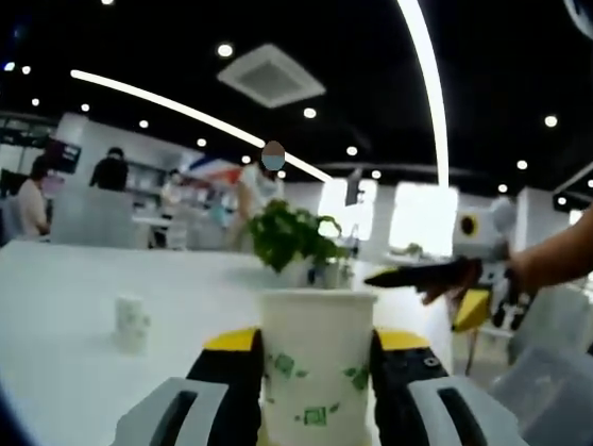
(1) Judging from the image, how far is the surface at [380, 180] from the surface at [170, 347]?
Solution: 597 cm.
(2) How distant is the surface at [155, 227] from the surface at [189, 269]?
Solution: 217 cm.
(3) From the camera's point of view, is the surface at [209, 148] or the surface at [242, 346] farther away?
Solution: The surface at [209, 148].
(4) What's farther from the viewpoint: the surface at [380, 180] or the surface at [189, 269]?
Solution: The surface at [380, 180].
